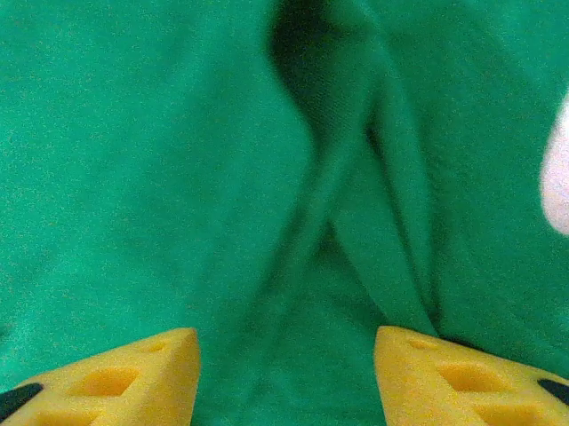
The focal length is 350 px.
Query: Depth estimate for point (419, 380), please. Reply in plain English.
Result: 0.065 m or so.
Query: How far into the scene is point (469, 382), counting from the camera? Reply in plain English.
Result: Point (469, 382) sits about 0.071 m away.
Query: Tell me the distance from the camera to point (515, 370). Reply in plain English.
Result: The camera is 0.066 m from point (515, 370).
Query: Tell me the distance from the camera to point (137, 385). Reply in plain English.
Result: Approximately 0.064 m.
Query: Between point (146, 391) and point (377, 251), which is further from where the shot was taken? Reply in plain English.
Result: Point (377, 251) is further.
Query: From the camera, how far is point (388, 351)? Reply in plain English.
Result: Maybe 0.082 m.
Query: What's the 3D distance point (469, 382) to point (388, 351)? Reply in plain English.
Result: Roughly 0.017 m.
